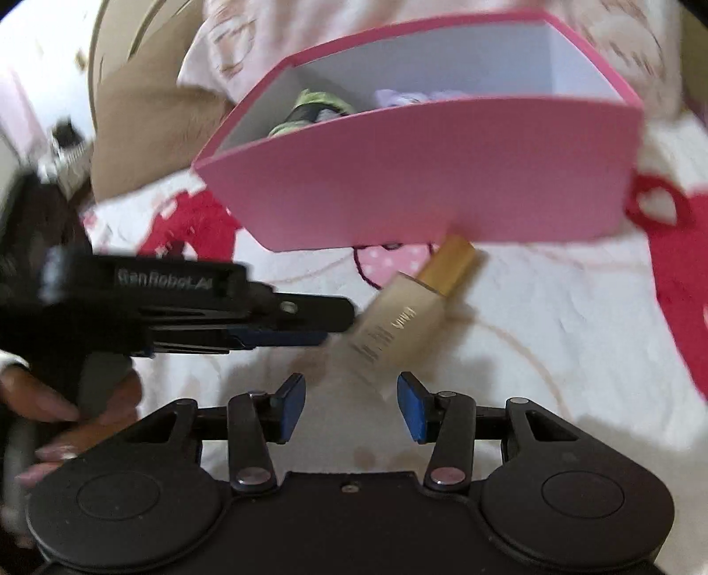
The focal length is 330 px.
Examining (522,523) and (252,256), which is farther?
(252,256)

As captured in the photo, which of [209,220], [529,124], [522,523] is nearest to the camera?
[522,523]

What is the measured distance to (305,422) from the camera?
0.622 feet

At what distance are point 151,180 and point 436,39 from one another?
0.559 meters

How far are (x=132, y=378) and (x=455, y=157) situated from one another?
196 millimetres

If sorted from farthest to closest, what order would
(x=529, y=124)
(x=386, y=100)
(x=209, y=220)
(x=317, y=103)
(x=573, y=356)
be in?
(x=209, y=220) → (x=386, y=100) → (x=317, y=103) → (x=573, y=356) → (x=529, y=124)

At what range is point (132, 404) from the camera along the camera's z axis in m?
0.130

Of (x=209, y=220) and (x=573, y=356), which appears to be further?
(x=209, y=220)

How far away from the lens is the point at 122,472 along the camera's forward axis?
0.164 ft

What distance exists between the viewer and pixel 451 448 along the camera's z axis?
0.219 feet

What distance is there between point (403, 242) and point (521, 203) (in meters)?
0.091

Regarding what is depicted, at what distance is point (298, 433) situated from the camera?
0.188 meters

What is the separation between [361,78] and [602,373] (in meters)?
0.347

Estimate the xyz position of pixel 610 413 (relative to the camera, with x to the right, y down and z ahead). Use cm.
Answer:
(13.4, 5.4, 12.3)

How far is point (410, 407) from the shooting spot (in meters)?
0.108

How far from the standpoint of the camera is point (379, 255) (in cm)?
23.8

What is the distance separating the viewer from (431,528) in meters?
0.045

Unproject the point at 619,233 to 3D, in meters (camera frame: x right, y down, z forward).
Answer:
(0.183, -0.050, 0.163)

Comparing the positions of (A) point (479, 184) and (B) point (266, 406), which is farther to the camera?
(A) point (479, 184)

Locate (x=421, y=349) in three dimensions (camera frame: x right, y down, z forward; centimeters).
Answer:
(4.1, 2.3, 18.2)

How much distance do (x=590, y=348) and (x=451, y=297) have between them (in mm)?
91

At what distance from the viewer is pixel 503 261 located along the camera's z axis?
0.196 meters

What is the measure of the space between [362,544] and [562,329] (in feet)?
0.547
